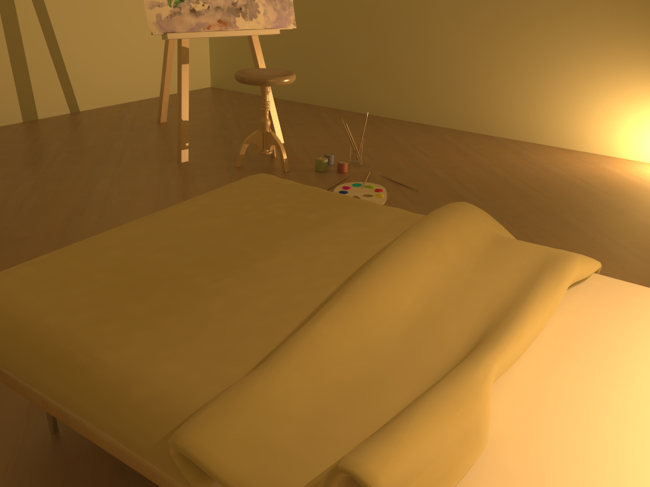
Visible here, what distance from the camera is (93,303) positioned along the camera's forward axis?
1.27m

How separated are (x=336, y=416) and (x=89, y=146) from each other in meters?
3.37

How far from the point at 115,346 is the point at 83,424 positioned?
0.80ft

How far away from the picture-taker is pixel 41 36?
428 cm

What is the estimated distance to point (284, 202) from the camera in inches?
73.1

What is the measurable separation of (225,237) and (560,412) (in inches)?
36.8

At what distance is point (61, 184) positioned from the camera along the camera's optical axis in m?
3.15

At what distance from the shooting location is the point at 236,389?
95 centimetres

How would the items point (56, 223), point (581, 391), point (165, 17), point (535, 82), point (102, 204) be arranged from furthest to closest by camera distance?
point (535, 82)
point (165, 17)
point (102, 204)
point (56, 223)
point (581, 391)

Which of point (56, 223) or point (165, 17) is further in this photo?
point (165, 17)

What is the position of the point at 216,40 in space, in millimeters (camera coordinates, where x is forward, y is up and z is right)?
(5627, 1941, -1042)

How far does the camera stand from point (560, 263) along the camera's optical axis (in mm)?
1466

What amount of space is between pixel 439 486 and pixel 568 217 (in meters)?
2.44

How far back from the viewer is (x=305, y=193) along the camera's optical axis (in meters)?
1.93

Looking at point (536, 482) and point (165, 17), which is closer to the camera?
point (536, 482)

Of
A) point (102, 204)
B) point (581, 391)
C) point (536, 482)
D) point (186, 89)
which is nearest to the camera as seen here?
point (536, 482)

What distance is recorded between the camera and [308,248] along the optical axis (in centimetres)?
156

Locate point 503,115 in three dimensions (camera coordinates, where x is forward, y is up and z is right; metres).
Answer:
(4.37, 0.95, 1.32)

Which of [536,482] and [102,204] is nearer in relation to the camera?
[536,482]

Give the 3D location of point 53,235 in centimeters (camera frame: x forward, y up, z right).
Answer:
(257, 4, -119)

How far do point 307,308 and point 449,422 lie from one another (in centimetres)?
49

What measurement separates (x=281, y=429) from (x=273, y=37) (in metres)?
4.84

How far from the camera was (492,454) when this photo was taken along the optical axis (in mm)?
966
